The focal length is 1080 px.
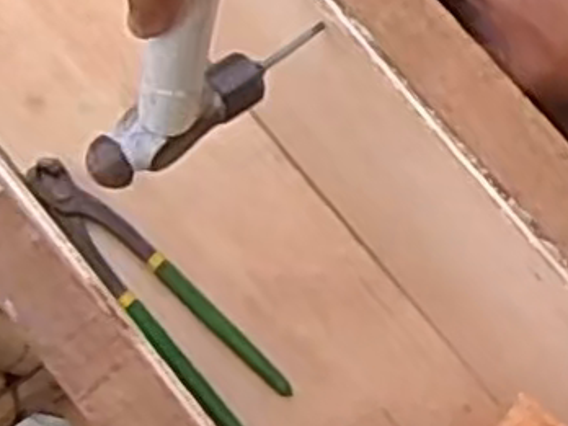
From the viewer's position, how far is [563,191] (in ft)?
1.613

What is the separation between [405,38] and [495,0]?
0.144 ft

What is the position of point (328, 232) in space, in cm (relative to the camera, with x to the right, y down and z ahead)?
(3.0, 1.3, 72.6)

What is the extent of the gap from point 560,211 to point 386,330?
23.6 centimetres

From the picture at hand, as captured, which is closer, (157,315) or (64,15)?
(157,315)

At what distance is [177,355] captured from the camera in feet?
2.281

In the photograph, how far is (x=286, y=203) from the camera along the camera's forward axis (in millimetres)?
732

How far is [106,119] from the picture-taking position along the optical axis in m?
0.743

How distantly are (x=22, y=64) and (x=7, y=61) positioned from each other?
0.011 meters

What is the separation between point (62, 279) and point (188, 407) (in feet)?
0.267

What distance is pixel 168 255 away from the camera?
28.14 inches

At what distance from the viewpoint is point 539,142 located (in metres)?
0.498

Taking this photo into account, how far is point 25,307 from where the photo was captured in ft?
1.574

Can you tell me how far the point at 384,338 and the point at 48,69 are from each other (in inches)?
11.81

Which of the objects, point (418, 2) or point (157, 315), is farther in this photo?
point (157, 315)

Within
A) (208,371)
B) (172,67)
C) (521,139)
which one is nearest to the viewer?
(172,67)

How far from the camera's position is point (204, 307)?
70.9cm

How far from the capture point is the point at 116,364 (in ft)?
1.542

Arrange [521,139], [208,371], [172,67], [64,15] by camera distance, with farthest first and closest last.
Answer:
1. [64,15]
2. [208,371]
3. [521,139]
4. [172,67]

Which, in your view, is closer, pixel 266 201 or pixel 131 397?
pixel 131 397

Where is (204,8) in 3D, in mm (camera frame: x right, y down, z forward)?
(-29, -75, 402)

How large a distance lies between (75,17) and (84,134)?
0.302 ft

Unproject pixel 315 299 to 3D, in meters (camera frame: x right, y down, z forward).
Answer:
(0.021, 0.057, 0.714)
